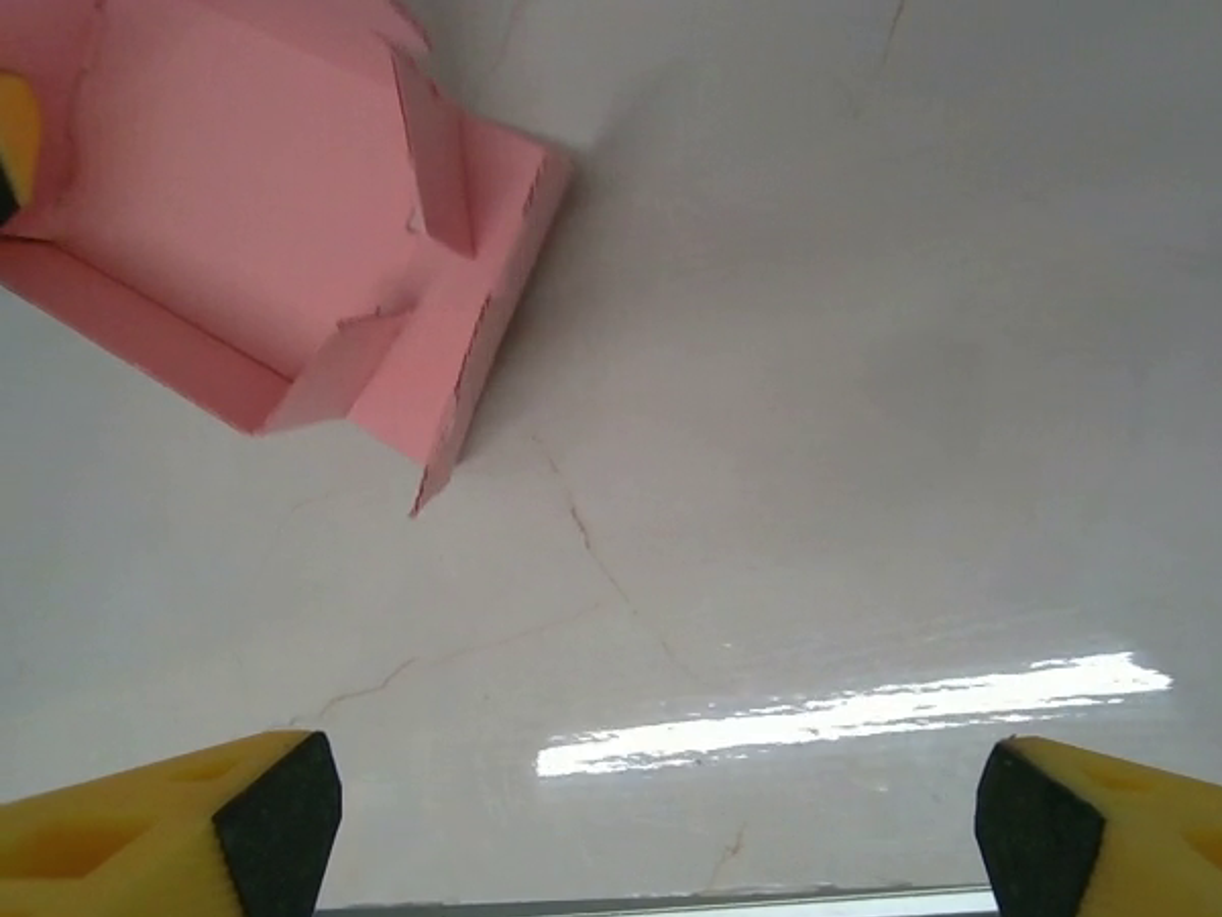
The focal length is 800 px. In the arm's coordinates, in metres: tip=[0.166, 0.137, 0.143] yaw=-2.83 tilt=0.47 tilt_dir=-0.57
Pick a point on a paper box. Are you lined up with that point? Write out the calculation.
Paper box: pixel (265, 202)
Where the gripper would land: (805, 562)
Offset right in the image: about -0.173 m
Offset up in the image: about 0.107 m
Image right, in the arm's axes = (cos(yaw), sin(yaw)) = (cos(-2.83), sin(-2.83)) = (-0.952, -0.307)
Image up, in the arm's axes = (-sin(yaw), cos(yaw)) = (0.307, -0.952)
Move = offset right * image right + offset up * image up = -0.173 * (-0.952, -0.307) + 0.107 * (0.307, -0.952) = (0.198, -0.049) m
Target = tip + move = (0.166, 0.137) + (0.198, -0.049) = (0.364, 0.088) m
Distance to move = sqrt(0.198^2 + (-0.049)^2) = 0.204 m
Lined up (within 0.02 m)? 0.204 >= 0.02, so no
